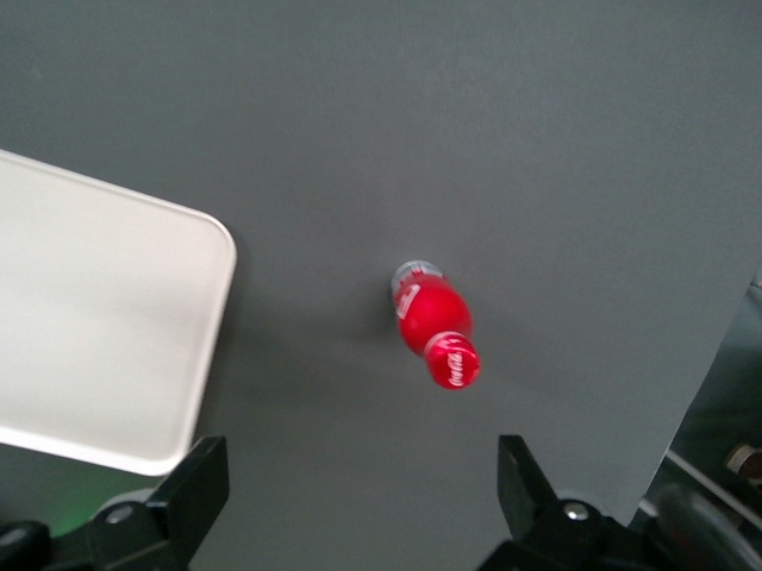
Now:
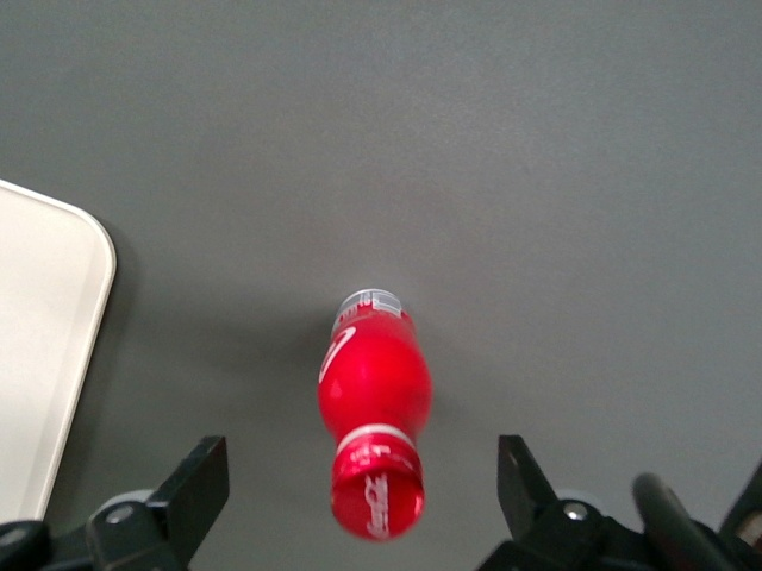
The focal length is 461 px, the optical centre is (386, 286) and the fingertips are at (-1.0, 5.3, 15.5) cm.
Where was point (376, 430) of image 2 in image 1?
[447, 334]
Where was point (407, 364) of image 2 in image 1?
[455, 304]
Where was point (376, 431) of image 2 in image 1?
[448, 334]
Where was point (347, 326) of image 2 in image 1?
[409, 285]
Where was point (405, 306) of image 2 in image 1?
[443, 271]
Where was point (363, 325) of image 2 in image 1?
[422, 283]
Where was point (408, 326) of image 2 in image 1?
[449, 284]
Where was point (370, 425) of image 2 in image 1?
[443, 333]
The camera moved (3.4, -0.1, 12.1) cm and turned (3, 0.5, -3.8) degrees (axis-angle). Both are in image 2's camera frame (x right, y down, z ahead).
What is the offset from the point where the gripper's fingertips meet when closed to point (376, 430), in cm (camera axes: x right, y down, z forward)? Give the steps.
In image 1: (447, 334)
Lens distortion: small
Without the rotation = (447, 334) rotated by (-3, -0.5, 3.8) degrees = (439, 362)
Shift in y = 362 − 430 = -68 px
Pixels from centre = 362 − 286 = 76 px
Depth = (focal length × move down − pixels from centre × move ahead) ÷ shift = (461 × (-0.1) − 76 × 12.1) ÷ (-68) = (-46.1 − 919.6) ÷ (-68) = -965.7 ÷ (-68) = 14.2 cm
Right of the camera = (x − centre x) × depth ÷ focal length = (376 − 386) × 14.2 ÷ 461 = -0.3 cm
Down from the camera = (y − centre y) × depth ÷ focal length = (430 − 286) × 14.2 ÷ 461 = 4.4 cm
Offset = (right, down, depth) − fingertips = (-0.3, 4.4, 14.2) − (-1.0, 5.3, 15.5) = (0.7, -0.9, -1.3) cm
Between the fingers? yes
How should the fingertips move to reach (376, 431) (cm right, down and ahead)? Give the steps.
In image 1: (448, 334)
Lens distortion: small
Without the rotation = (448, 334) rotated by (-3, -0.5, 3.8) degrees = (440, 362)
Shift in y = 362 − 431 = -69 px
Pixels from centre = 362 − 286 = 76 px
Depth = (focal length × move down − pixels from centre × move ahead) ÷ shift = (461 × (-0.1) − 76 × 12.1) ÷ (-69) = (-46.1 − 919.6) ÷ (-69) = -965.7 ÷ (-69) = 14.0 cm
Right of the camera = (x − centre x) × depth ÷ focal length = (376 − 386) × 14.0 ÷ 461 = -0.3 cm
Down from the camera = (y − centre y) × depth ÷ focal length = (431 − 286) × 14.0 ÷ 461 = 4.4 cm
Offset = (right, down, depth) − fingertips = (-0.3, 4.4, 14.0) − (-1.0, 5.3, 15.5) = (0.7, -0.9, -1.5) cm
Between the fingers? maybe
